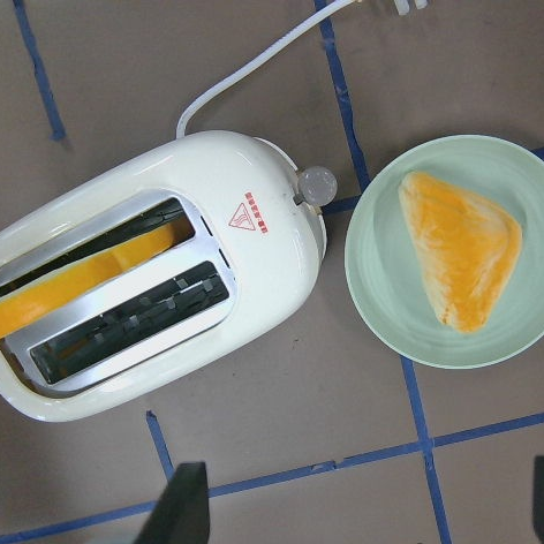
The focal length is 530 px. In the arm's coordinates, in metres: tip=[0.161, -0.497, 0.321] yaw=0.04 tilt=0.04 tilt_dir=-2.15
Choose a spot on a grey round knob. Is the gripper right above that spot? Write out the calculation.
Grey round knob: at (316, 183)
Spot straight below the gripper: (351, 300)
Error right in the image ≈ -0.022 m
Error up in the image ≈ 0.093 m
Image right, in the arm's axes = (cos(yaw), sin(yaw)) = (cos(0.04), sin(0.04)) = (0.999, 0.040)
Image up, in the arm's axes = (-sin(yaw), cos(yaw)) = (-0.040, 0.999)
Move = error right * image right + error up * image up = -0.022 * (0.999, 0.040) + 0.093 * (-0.040, 0.999) = (-0.026, 0.092) m
Target = tip + move = (0.161, -0.497) + (-0.026, 0.092) = (0.135, -0.405) m
Distance to move = sqrt((-0.026)^2 + 0.092^2) = 0.096 m
Lined up (within 0.02 m)? 0.096 >= 0.02, so no
